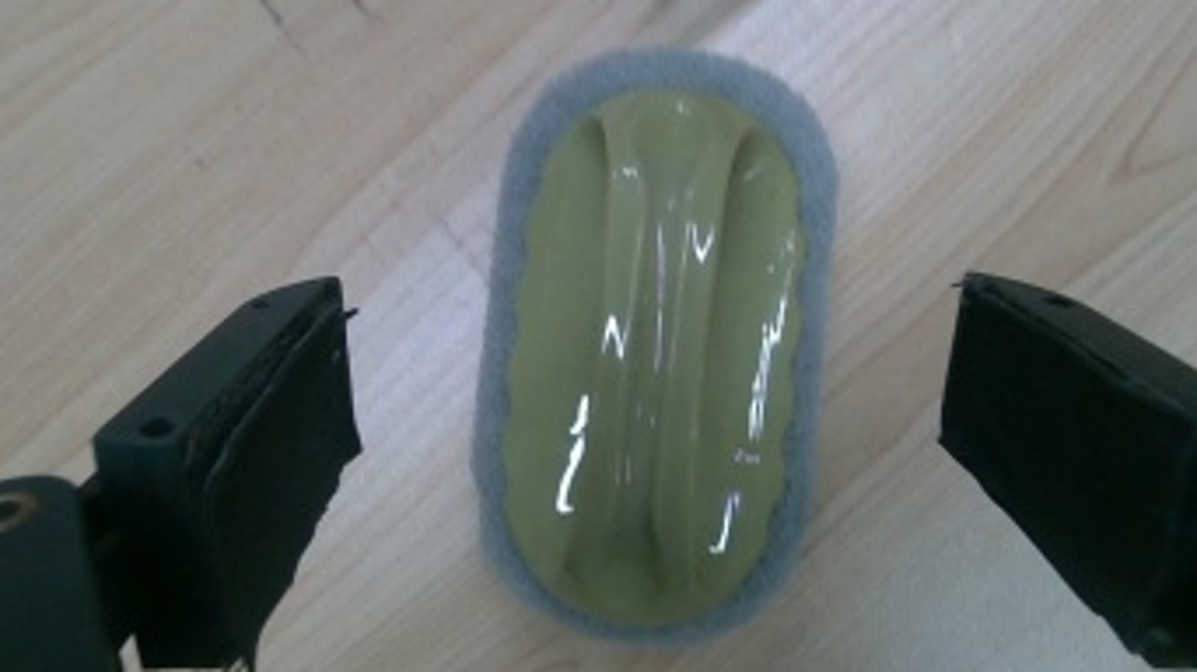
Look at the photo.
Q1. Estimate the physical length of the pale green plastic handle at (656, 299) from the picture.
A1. ~0.114 m

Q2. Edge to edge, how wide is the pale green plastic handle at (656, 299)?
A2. ~0.059 m

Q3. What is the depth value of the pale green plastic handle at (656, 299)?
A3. ~0.157 m

